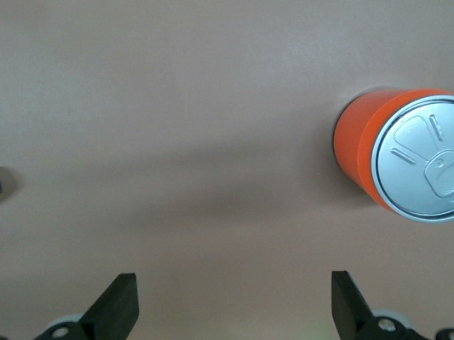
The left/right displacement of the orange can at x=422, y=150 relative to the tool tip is 22.1 centimetres to the right.
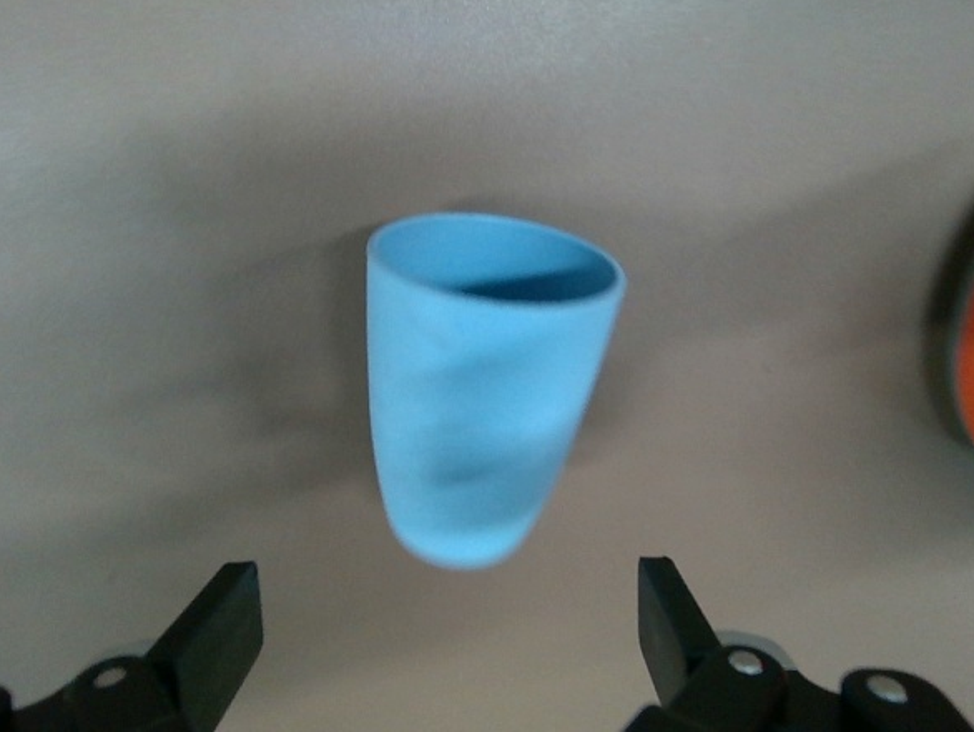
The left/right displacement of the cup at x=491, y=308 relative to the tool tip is 1.0 centimetres to the right.
